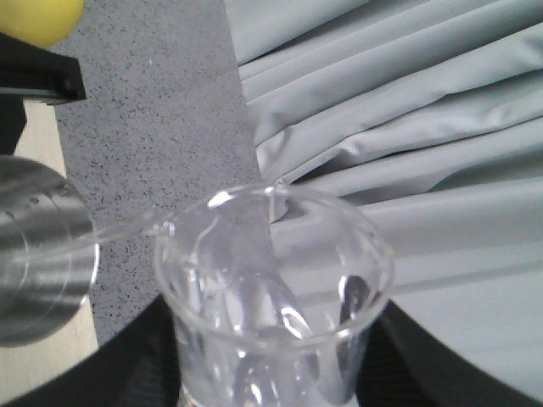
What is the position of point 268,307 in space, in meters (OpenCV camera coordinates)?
(-0.001, 0.027, 0.101)

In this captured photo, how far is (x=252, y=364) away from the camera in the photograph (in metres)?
0.072

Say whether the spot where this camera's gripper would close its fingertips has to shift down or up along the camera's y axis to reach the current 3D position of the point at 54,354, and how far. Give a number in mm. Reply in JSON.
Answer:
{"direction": "down", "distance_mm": 60}

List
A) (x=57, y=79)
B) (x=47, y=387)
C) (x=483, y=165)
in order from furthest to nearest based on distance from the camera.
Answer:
(x=483, y=165), (x=57, y=79), (x=47, y=387)

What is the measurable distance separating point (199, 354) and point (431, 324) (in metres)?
0.485

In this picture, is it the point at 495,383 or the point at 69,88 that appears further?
the point at 69,88

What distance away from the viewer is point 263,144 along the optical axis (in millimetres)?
591

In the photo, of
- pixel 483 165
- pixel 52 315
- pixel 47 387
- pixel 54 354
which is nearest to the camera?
pixel 47 387

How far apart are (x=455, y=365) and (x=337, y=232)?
6.5cm

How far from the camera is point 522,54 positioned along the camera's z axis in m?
0.438

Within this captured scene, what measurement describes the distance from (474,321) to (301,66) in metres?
0.381

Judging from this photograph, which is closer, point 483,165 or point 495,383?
point 495,383

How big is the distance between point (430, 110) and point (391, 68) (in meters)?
0.074

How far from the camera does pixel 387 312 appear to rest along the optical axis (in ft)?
0.305

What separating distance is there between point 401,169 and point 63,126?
35.4 cm

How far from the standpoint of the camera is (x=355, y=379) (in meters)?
0.106

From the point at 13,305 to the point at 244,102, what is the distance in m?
0.504

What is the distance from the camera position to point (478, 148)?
0.454 m

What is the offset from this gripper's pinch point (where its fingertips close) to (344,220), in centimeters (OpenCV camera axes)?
(2.3, -2.3, 2.0)

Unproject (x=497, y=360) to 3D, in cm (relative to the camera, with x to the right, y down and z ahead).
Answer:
(25.1, 18.7, 47.2)

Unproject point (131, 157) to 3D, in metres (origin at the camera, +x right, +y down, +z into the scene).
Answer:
(-0.123, -0.032, 0.360)

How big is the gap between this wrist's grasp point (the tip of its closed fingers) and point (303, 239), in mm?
27

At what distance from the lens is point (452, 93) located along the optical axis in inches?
18.59

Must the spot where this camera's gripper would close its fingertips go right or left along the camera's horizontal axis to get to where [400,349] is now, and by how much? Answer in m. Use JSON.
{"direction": "right", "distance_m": 0.023}

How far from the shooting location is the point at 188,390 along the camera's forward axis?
0.101m

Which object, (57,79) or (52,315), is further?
(57,79)

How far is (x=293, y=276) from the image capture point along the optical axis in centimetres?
12.7
